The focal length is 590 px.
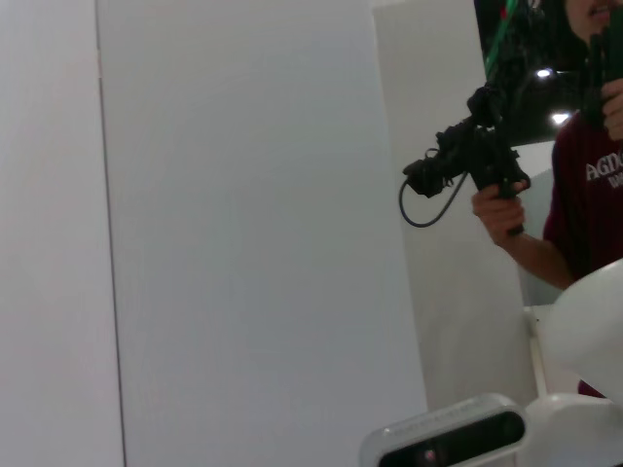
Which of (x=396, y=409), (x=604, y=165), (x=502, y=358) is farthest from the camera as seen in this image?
(x=502, y=358)

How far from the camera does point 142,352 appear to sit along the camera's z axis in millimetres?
757

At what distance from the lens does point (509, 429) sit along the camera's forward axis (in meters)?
0.28

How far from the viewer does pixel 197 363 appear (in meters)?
0.75

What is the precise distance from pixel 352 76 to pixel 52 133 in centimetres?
37.8

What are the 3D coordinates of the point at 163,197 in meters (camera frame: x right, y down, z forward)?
(-0.186, -0.051, 0.779)

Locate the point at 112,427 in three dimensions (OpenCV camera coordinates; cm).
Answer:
(-23.4, 23.3, 72.8)

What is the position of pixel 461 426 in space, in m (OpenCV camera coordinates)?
(0.072, 0.088, 0.275)

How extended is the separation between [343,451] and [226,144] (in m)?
0.42

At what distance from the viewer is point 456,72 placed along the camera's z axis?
189.4cm

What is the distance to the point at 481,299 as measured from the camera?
1.82 metres

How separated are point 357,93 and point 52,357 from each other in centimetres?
48.4

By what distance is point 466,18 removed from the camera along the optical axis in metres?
1.90

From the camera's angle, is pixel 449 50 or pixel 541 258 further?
pixel 449 50

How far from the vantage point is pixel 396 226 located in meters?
0.76

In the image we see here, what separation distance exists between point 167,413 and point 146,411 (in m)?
0.03

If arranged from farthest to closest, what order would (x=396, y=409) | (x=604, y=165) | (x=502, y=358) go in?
(x=502, y=358) > (x=604, y=165) > (x=396, y=409)

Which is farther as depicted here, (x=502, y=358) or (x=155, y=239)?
(x=502, y=358)

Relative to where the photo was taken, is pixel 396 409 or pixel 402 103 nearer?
pixel 396 409

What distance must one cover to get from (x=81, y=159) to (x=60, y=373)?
0.860 feet

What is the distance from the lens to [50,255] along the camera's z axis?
64.5 centimetres

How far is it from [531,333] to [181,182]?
1.38m

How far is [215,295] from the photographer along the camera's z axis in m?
0.76
